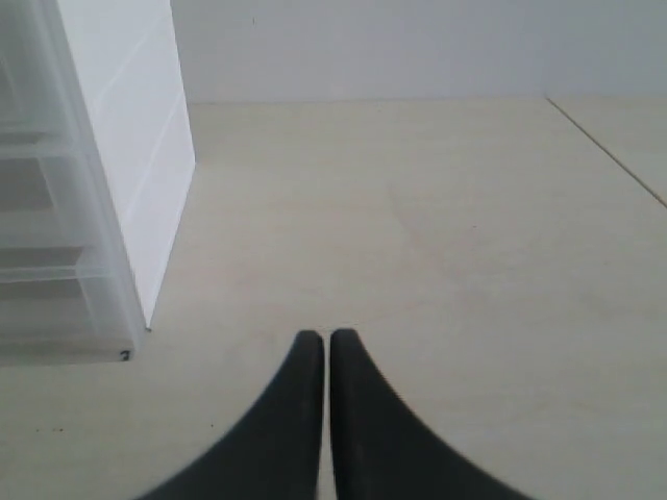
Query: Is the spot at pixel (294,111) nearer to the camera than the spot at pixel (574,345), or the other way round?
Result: the spot at pixel (574,345)
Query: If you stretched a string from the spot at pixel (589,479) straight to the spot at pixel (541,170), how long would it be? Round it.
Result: approximately 33 cm
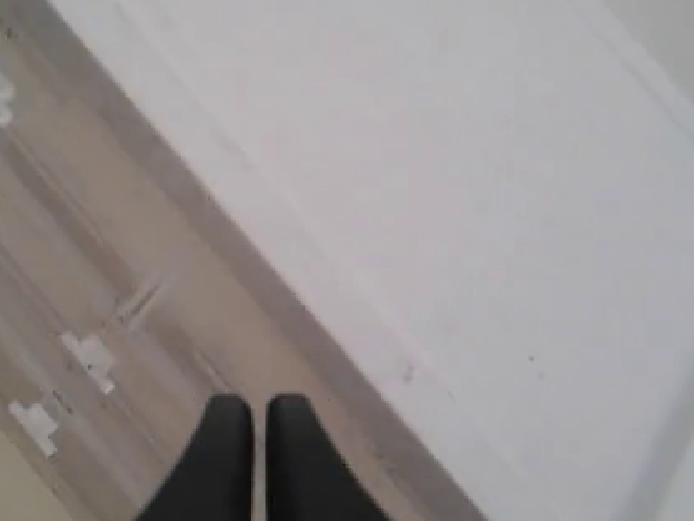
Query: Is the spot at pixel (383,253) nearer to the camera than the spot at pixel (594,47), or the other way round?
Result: the spot at pixel (383,253)
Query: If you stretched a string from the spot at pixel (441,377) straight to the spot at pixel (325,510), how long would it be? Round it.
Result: approximately 17 cm
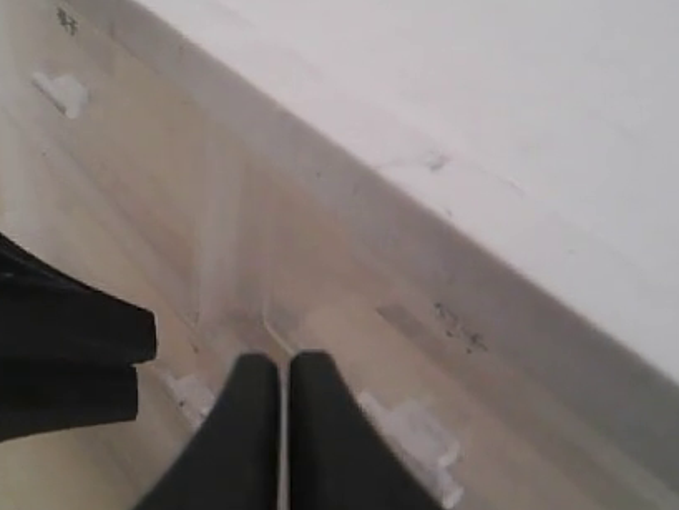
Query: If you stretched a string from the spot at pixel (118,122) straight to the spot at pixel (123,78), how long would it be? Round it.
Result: approximately 2 cm
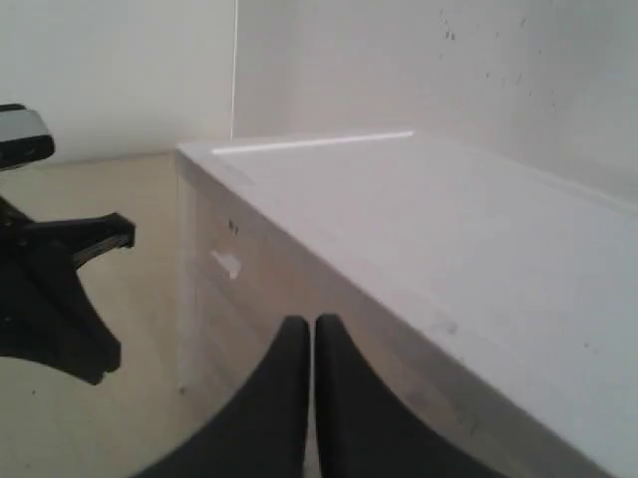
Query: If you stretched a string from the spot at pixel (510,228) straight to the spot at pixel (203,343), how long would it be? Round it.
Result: approximately 26 cm
